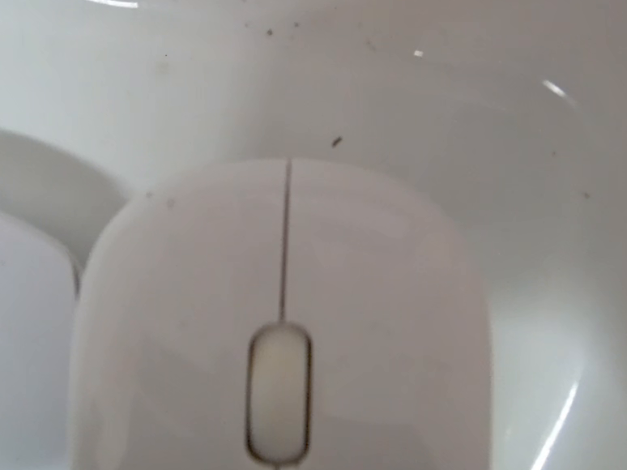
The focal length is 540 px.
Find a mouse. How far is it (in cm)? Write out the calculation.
Position in the image: (281, 373)
Edges: (69, 425), (489, 430)
Apparent size = √((489 − 69)² + (430 − 425)²) = 420 px
True size ≈ 5.4 cm
Distance = focal length × true size / apparent size = 540 × 5.4 / 420 = 6.9 cm
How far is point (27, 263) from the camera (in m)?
0.095
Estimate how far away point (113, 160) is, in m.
0.104
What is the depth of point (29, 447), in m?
0.097
